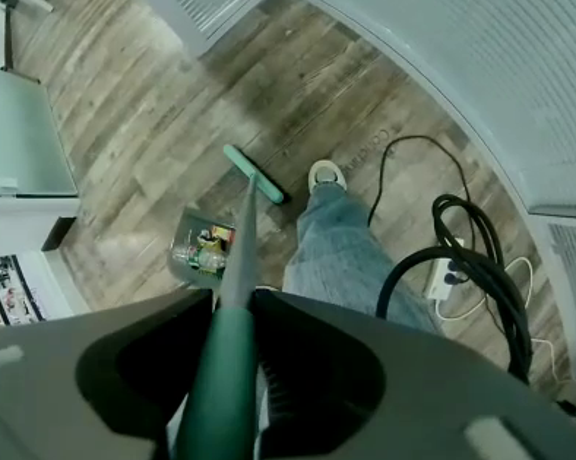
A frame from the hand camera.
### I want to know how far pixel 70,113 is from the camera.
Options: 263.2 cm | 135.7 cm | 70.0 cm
70.0 cm

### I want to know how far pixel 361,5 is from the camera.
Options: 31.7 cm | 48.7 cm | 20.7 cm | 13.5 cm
48.7 cm

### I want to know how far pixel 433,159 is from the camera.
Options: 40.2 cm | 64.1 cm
64.1 cm

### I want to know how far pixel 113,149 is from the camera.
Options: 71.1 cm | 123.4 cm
71.1 cm

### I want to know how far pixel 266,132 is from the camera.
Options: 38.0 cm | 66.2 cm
66.2 cm

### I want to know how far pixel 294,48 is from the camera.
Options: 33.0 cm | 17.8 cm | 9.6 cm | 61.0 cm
61.0 cm

